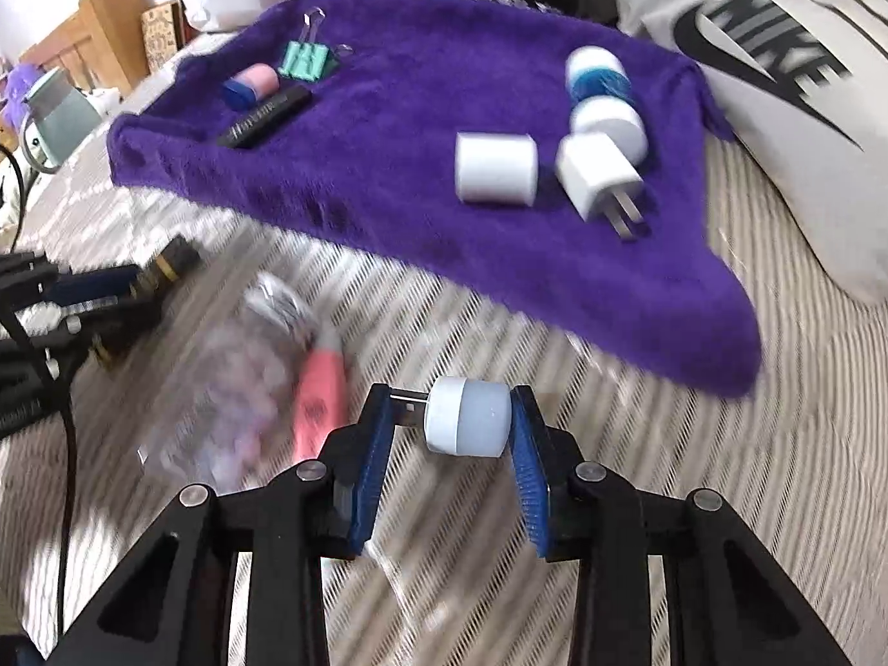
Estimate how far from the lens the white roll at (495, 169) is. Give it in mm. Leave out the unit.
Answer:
153
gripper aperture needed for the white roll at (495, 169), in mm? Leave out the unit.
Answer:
33
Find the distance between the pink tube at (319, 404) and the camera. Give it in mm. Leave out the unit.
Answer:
125
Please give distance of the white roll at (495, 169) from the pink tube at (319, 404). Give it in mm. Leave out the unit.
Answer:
110
